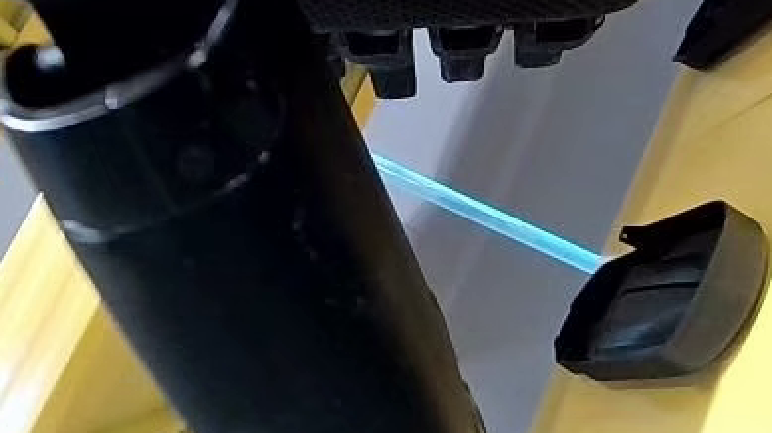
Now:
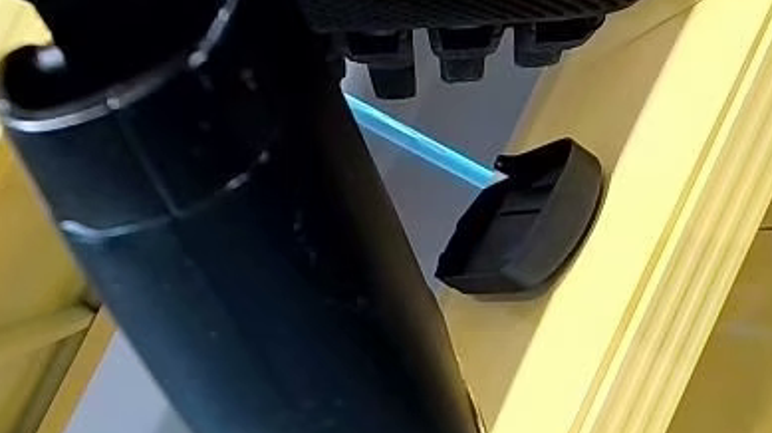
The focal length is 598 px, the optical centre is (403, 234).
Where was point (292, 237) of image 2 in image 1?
on the gripper
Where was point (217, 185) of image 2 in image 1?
on the gripper
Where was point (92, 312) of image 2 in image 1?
hidden
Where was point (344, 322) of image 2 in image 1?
on the gripper
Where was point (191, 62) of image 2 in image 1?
on the gripper
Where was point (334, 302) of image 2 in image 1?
on the gripper
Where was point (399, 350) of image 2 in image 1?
on the gripper
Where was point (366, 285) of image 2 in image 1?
on the gripper
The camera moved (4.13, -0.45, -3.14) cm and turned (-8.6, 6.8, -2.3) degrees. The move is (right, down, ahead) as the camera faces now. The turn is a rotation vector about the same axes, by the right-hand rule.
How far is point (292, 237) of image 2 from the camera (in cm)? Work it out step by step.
In image 1: it moves with the camera, so can't triangulate
Depth ≈ 6.0 cm
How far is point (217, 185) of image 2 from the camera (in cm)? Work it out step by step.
In image 1: it moves with the camera, so can't triangulate
Depth ≈ 5.6 cm
